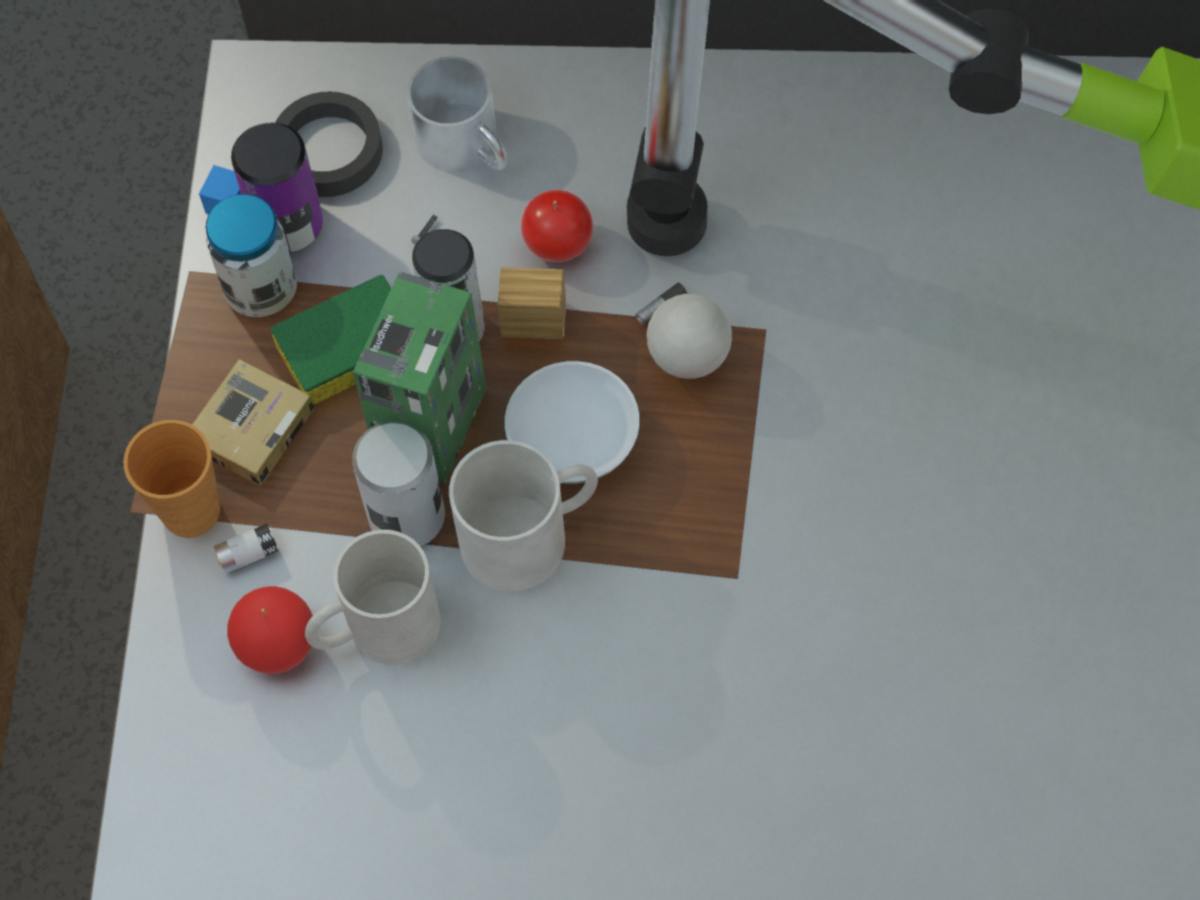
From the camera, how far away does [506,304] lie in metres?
2.015

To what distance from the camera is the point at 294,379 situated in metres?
2.052

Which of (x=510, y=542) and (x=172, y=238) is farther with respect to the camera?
(x=172, y=238)

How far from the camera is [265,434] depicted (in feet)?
6.571

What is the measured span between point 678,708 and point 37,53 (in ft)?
5.120

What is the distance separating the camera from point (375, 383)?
6.121 feet

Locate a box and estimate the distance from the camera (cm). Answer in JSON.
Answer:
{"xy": [424, 365], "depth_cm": 186.2}

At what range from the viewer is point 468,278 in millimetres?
1960

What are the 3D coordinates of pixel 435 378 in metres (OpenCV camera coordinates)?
(-0.133, -0.058, 1.863)

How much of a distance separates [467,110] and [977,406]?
1.827 ft

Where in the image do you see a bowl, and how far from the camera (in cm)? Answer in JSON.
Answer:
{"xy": [575, 416], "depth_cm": 202.7}

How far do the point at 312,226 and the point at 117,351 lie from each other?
0.807 meters

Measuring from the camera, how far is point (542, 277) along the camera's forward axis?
2026 millimetres

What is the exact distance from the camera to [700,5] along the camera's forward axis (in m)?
1.790

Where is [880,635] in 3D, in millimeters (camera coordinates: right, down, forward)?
(235, 156, 1933)

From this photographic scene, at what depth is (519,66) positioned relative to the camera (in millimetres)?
2198

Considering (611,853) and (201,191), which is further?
(201,191)

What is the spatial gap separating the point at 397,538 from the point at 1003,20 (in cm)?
63.3

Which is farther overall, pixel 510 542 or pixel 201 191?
pixel 201 191
